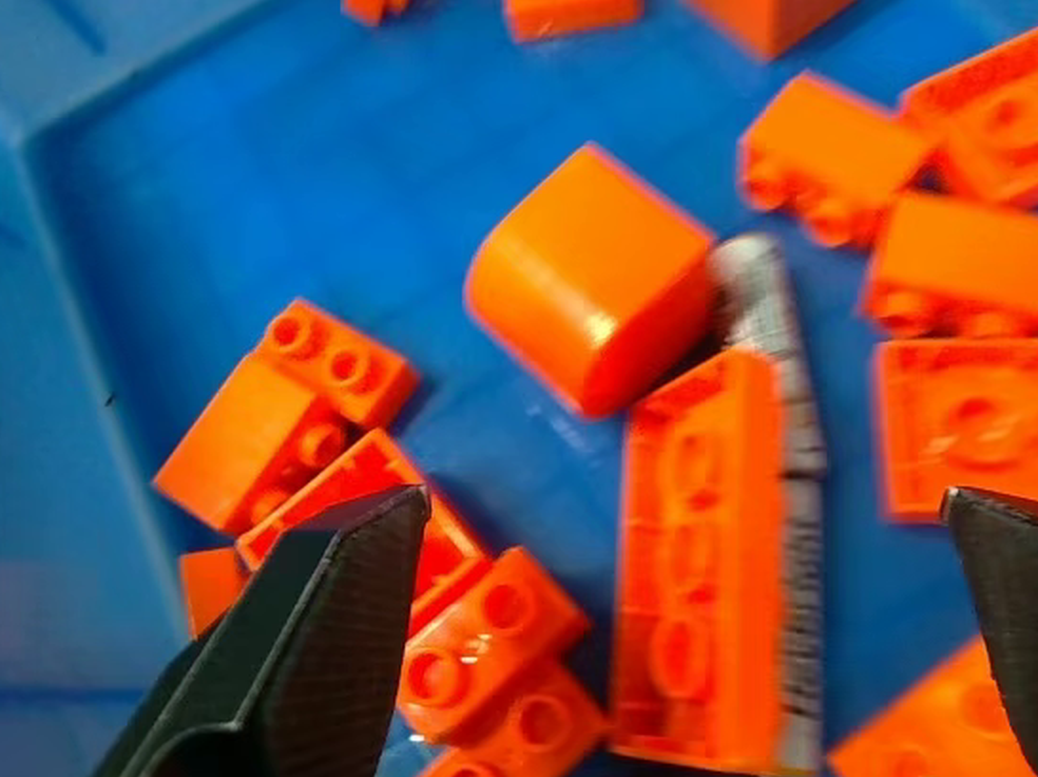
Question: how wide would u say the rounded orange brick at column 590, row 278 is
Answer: 1.6 in

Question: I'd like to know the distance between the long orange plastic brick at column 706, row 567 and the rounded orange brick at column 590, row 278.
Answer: 2.0 in

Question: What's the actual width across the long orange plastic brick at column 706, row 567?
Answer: 1.1 in

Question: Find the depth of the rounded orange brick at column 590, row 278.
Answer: 5.0 in

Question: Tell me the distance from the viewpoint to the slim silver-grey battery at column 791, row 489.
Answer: 4.9 in

